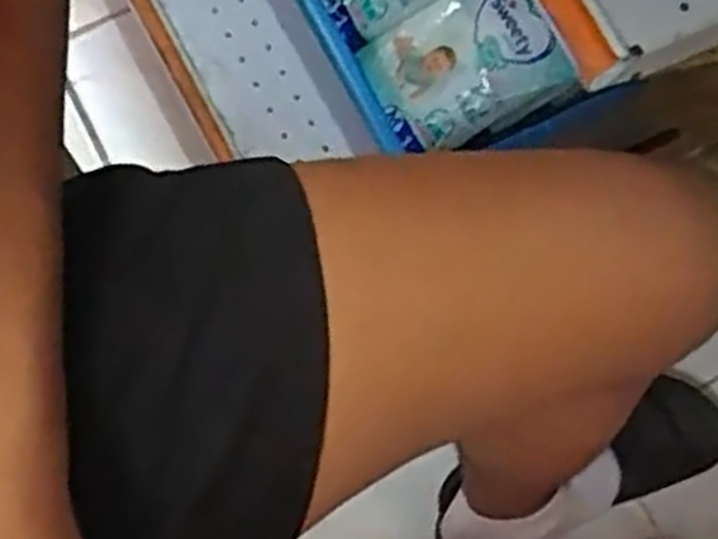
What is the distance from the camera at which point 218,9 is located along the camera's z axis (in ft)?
2.609

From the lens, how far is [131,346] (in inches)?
14.72

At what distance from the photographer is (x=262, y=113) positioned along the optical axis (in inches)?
31.02

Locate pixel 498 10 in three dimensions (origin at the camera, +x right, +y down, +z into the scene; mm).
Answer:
(102, -195, 736)

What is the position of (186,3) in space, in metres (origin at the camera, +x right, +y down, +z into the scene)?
(-0.146, -0.224, 0.799)

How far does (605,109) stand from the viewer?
712 mm

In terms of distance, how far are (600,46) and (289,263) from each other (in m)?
0.199

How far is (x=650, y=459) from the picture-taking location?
921mm

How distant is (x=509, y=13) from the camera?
73.2cm

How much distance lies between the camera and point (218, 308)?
38.9cm

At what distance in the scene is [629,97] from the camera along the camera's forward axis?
0.695 metres

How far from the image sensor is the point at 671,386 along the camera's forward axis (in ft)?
3.011

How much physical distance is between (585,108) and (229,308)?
16.14 inches

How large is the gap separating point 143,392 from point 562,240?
0.611ft

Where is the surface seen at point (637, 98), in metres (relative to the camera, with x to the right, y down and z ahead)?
(0.190, -0.120, 0.692)
